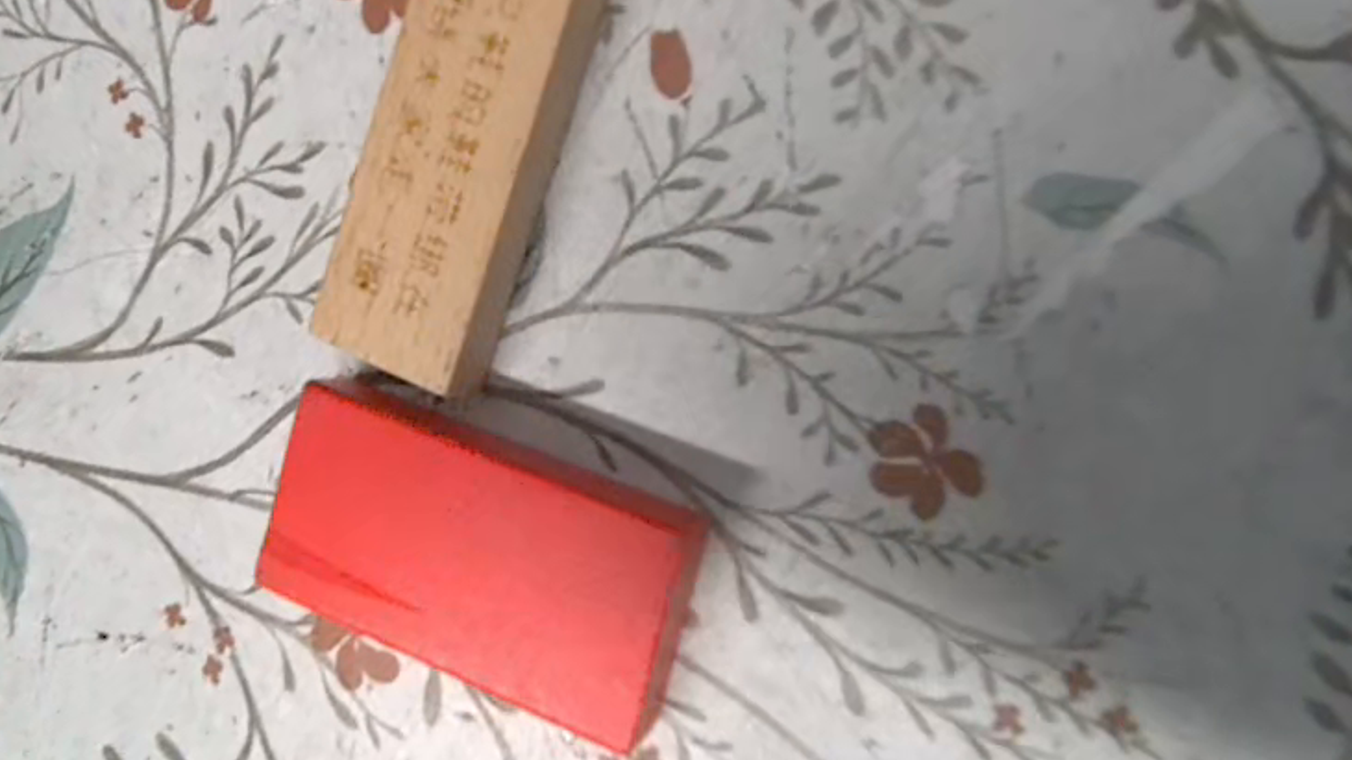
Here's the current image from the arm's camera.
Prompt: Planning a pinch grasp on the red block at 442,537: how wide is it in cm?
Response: 3.1

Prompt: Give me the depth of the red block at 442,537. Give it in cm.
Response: 17.4

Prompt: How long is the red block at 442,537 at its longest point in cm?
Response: 6.1

